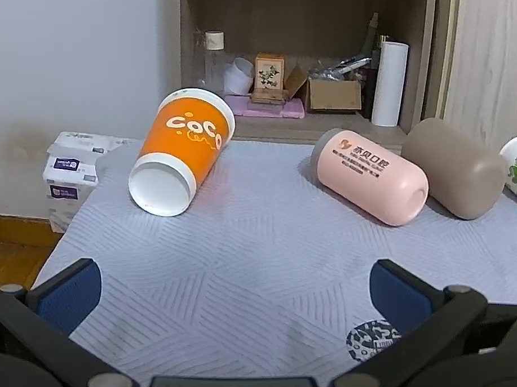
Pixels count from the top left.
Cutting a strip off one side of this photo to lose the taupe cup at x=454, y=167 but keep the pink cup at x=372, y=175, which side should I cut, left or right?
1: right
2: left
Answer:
1
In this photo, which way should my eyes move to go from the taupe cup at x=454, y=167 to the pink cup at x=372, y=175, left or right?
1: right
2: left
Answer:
2
